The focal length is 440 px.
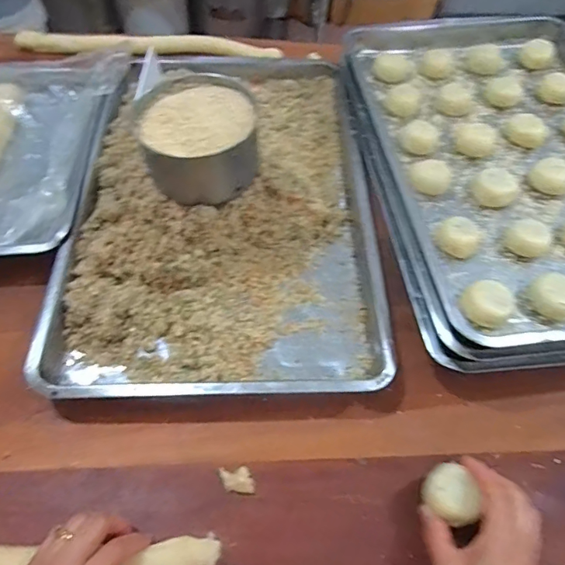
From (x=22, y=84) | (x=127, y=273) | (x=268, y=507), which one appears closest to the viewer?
(x=268, y=507)

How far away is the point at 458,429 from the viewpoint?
1.627ft

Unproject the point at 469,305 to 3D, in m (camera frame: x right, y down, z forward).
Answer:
(0.205, 0.025, 0.486)

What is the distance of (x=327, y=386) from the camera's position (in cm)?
46.9

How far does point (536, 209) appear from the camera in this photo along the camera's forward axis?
596 millimetres

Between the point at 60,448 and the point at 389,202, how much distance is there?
47.9cm

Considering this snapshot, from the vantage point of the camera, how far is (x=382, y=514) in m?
0.444

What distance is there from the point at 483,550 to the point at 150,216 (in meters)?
0.471

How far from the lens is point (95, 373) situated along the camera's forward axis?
1.672 feet

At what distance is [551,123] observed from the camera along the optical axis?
68.4 cm

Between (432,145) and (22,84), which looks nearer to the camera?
(432,145)

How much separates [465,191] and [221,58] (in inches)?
18.67

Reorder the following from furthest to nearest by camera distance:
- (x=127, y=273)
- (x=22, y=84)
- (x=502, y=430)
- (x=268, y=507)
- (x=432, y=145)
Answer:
(x=22, y=84) > (x=432, y=145) > (x=127, y=273) > (x=502, y=430) > (x=268, y=507)

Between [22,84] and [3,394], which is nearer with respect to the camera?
[3,394]

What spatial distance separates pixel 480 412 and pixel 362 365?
0.142m

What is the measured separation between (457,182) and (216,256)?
35.0cm

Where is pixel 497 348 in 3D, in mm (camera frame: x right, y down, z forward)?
(215, 65, 444)

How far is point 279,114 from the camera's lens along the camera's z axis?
2.442ft

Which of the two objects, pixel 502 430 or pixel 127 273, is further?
pixel 127 273

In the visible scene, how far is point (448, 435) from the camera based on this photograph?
19.45 inches

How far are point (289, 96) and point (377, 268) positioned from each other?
0.388 meters

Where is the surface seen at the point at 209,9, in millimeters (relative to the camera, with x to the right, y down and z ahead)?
(-289, -1076, 1755)

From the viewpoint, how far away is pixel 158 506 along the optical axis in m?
0.447
